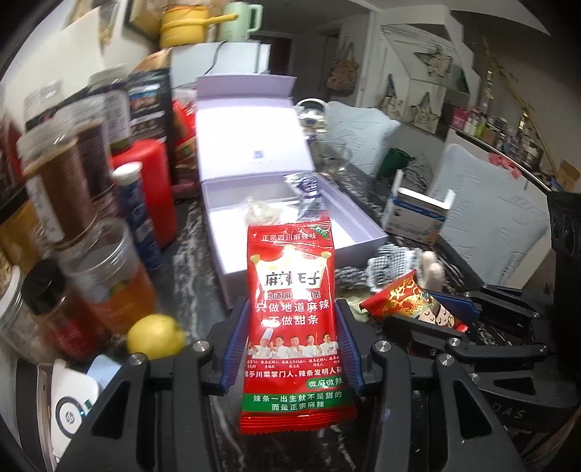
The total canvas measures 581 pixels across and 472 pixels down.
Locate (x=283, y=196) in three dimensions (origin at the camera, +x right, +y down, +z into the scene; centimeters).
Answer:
(-1.1, -9.8, 43.9)

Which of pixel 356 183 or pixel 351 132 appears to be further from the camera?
pixel 351 132

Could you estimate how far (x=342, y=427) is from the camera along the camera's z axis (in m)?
0.152

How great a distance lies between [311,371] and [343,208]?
0.316m

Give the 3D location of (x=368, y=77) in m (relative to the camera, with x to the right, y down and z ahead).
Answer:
(0.719, -1.530, 1.515)

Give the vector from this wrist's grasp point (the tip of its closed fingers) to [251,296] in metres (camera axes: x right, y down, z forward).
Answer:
(-0.021, -0.006, -0.009)

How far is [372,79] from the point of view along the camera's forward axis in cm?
153.6

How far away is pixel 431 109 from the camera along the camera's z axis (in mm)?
1843

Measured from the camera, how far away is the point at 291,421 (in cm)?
8.2

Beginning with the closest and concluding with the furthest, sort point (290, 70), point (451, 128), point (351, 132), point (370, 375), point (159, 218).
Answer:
point (370, 375)
point (159, 218)
point (351, 132)
point (451, 128)
point (290, 70)

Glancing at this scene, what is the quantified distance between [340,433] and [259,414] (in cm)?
12.8

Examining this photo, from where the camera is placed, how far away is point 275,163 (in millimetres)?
407

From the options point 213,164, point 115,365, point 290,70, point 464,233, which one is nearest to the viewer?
point 115,365

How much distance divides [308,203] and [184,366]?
13.57 inches

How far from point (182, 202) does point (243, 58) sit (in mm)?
846

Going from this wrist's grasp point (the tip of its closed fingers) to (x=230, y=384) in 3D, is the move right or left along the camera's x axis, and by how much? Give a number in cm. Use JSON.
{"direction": "left", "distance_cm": 2.2}

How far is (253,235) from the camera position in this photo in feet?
0.495

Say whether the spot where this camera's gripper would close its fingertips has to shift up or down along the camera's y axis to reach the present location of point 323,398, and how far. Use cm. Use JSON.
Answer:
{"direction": "down", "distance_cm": 3.9}

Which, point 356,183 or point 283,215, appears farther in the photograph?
point 356,183

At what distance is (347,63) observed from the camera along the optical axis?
166.8 cm

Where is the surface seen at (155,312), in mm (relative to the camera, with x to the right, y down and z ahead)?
(-153, 77, 214)

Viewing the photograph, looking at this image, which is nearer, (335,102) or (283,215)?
(283,215)

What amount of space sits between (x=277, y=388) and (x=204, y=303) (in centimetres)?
18.1

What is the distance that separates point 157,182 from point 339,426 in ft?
1.152

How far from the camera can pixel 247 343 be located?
0.105 metres

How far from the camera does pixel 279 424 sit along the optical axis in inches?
3.18

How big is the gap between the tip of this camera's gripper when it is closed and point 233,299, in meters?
0.128
